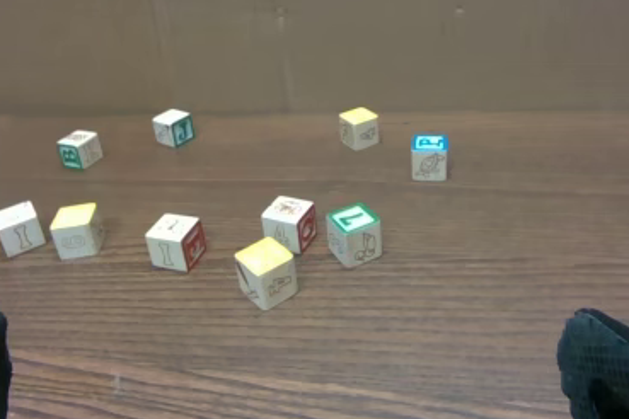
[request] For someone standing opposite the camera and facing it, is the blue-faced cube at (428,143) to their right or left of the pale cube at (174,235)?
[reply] left
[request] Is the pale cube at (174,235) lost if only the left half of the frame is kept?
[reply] no
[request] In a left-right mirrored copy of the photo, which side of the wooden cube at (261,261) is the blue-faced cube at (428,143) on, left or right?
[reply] left
